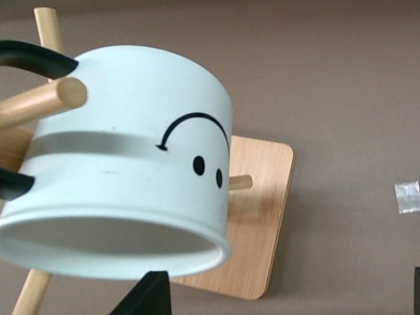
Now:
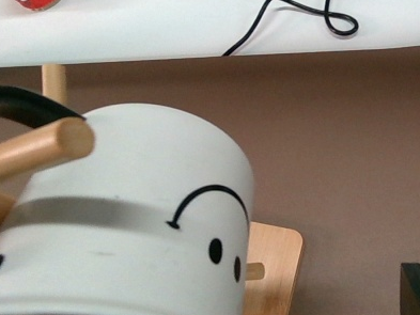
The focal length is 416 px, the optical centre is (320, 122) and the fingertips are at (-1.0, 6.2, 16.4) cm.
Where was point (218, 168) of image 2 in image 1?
[197, 98]
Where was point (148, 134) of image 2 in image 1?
[133, 73]
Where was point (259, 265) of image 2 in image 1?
[247, 176]
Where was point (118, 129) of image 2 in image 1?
[107, 71]
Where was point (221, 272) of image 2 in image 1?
[205, 181]
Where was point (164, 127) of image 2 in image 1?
[146, 67]
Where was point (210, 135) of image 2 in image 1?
[187, 70]
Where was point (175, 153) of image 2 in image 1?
[159, 88]
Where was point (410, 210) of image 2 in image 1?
[392, 124]
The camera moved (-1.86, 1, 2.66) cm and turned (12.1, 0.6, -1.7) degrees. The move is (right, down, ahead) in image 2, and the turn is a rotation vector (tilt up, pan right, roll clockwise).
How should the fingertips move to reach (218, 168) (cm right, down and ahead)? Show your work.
In image 1: (197, 98)
Lens distortion: small
Corrected for the turn = (197, 98) rotated by (-12.1, -0.6, 1.7) degrees = (191, 183)
Disparity in x = 191 − 218 = -27 px
Pixels from centre = 191 − 320 = -129 px
Depth = (focal length × move right − pixels from centre × move ahead) ÷ disparity = (416 × (-1.86) − (-129) × 2.66) ÷ (-27) = (-773.76 − (-343.14)) ÷ (-27) = -430.62 ÷ (-27) = 15.9 cm
Right of the camera = (x − centre x) × depth ÷ focal length = (218 − 320) × 15.9 ÷ 416 = -3.9 cm
Down from the camera = (y − centre y) × depth ÷ focal length = (168 − 122) × 15.9 ÷ 416 = 1.8 cm
Offset = (right, down, depth) − fingertips = (-3.9, 1.8, 15.9) − (-1.0, 6.2, 16.4) = (-2.9, -4.4, -0.5) cm
Between the fingers? no
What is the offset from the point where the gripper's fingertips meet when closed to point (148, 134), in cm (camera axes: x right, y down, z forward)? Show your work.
In image 1: (133, 73)
Lens distortion: small
Corrected for the turn = (133, 73) rotated by (-12.1, -0.6, 1.7) degrees = (129, 156)
Disparity in y = 156 − 134 = 22 px
Pixels from centre = 156 − 122 = 34 px
Depth = (focal length × move down − pixels from centre × move ahead) ÷ disparity = (416 × 1 − 34 × 2.66) ÷ 22 = (416 − 90.44) ÷ 22 = 325.56 ÷ 22 = 14.8 cm
Right of the camera = (x − centre x) × depth ÷ focal length = (148 − 320) × 14.8 ÷ 416 = -6.1 cm
Down from the camera = (y − centre y) × depth ÷ focal length = (134 − 122) × 14.8 ÷ 416 = 0.4 cm
Offset = (right, down, depth) − fingertips = (-6.1, 0.4, 14.8) − (-1.0, 6.2, 16.4) = (-5.1, -5.8, -1.6) cm
Between the fingers? no
